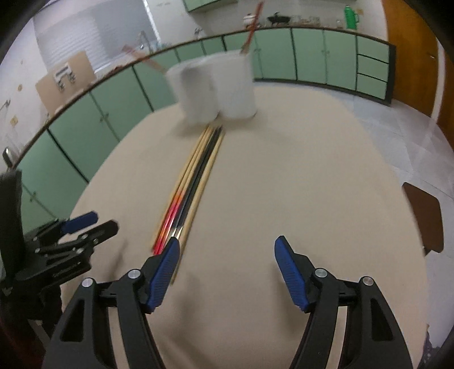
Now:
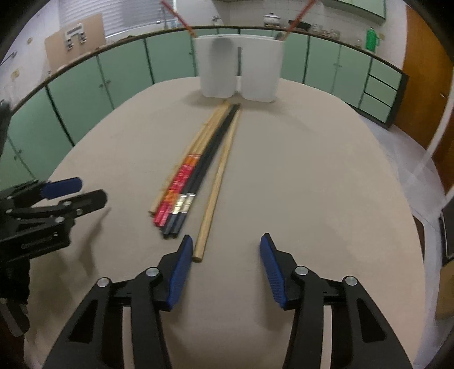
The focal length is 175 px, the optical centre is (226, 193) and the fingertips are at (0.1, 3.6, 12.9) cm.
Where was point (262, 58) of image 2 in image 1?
[231, 78]
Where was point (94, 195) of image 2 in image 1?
[106, 226]
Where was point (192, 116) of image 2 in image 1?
[181, 148]
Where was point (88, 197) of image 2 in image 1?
[101, 228]
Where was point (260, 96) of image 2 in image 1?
[240, 113]
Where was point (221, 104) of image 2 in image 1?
[204, 131]
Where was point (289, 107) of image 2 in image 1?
[270, 118]
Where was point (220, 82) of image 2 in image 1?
[200, 109]
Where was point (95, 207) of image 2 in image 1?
[108, 235]
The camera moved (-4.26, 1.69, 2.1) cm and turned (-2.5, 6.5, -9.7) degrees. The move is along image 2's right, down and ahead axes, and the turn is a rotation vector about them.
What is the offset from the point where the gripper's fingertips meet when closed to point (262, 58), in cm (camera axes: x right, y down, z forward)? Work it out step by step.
Match in image 1: (231, 78)
Lens distortion: too large to triangulate
Depth by eye ≈ 20.9 cm
Right of the camera ≈ 5.6 cm
Down from the camera ≈ -21.2 cm
Offset = (right, down, depth) − fingertips = (5.6, -21.2, 20.9) − (0.1, 3.6, 12.9) = (5.5, -24.8, 8.0) cm
Would the fingertips close on that exact spot? no
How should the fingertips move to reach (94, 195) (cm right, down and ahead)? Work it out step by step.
Match in image 1: (106, 226)
Lens distortion: too large to triangulate
Depth by eye ≈ 12.4 cm
Right of the camera ≈ -12.0 cm
Down from the camera ≈ 0.2 cm
Offset = (right, down, depth) − fingertips = (-12.0, 0.2, 12.4) − (0.1, 3.6, 12.9) = (-12.1, -3.4, -0.5) cm
Would the fingertips close on that exact spot? no
